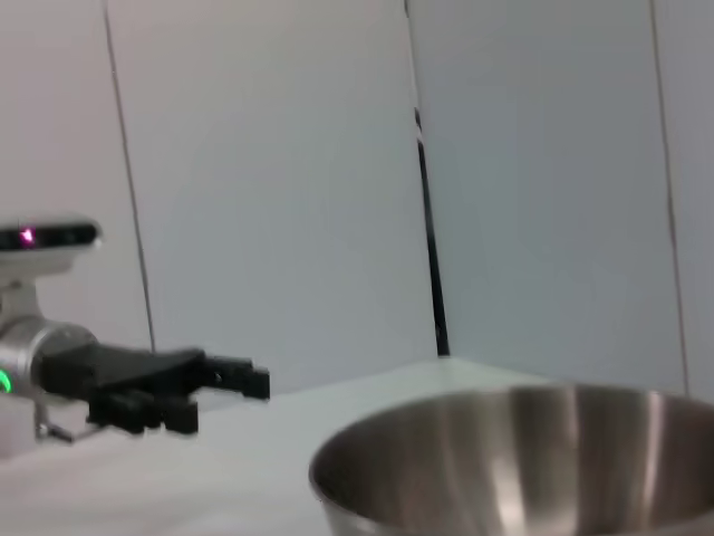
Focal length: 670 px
the point at (353, 283) depth (from camera) (inches): 37.5
the point at (160, 260) distance from viewpoint (inches): 32.9
nearer item, the point at (118, 500) vs the point at (251, 77): point at (118, 500)
range to the point at (104, 216) (inches): 31.8
deeper of the point at (318, 262) and the point at (411, 500): point at (318, 262)
measured distance the point at (318, 262) to the point at (160, 260) (inches): 8.3
